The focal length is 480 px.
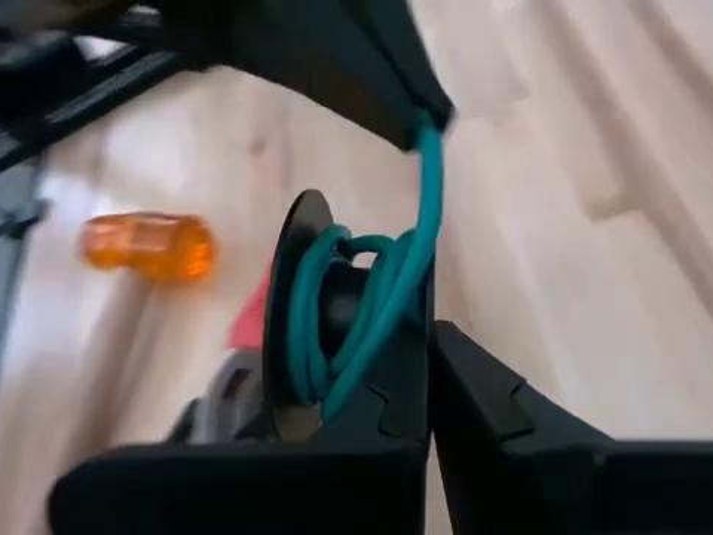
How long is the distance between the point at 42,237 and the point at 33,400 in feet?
0.582

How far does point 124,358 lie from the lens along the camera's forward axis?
35.0 cm

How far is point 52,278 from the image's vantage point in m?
0.458

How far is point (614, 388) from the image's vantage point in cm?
21.9

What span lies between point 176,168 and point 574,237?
344 mm

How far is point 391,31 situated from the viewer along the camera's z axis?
0.104 metres

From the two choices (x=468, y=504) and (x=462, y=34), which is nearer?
(x=468, y=504)

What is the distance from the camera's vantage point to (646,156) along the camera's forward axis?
10.02 inches

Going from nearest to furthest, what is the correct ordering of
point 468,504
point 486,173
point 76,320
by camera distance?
point 468,504
point 486,173
point 76,320

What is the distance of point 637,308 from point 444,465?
18.6cm

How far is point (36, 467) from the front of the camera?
0.368 metres

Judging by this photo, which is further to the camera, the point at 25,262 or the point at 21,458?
the point at 25,262

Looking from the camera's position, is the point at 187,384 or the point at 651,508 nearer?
the point at 651,508

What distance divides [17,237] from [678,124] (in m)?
0.598

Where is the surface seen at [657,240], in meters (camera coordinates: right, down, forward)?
(0.152, -0.014, 0.236)

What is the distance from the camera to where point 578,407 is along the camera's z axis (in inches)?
8.77

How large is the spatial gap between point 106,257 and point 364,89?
0.321 m

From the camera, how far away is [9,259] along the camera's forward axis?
0.508 meters

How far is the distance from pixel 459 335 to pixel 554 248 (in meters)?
0.186

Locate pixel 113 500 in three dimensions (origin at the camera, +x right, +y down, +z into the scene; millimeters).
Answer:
(-18, 17, 36)

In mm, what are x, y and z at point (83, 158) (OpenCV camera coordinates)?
(-290, -116, 521)

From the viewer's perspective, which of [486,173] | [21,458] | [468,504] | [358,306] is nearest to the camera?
[468,504]

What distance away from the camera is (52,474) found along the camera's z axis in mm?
319
